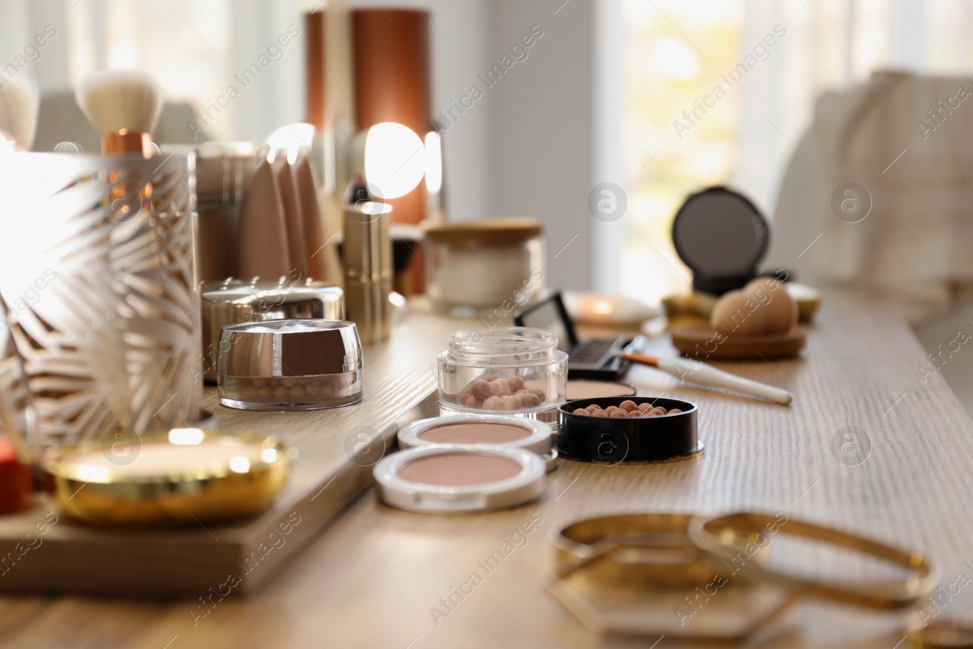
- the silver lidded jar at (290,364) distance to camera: 61 centimetres
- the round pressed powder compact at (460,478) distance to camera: 55 centimetres
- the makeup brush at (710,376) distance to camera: 72 centimetres
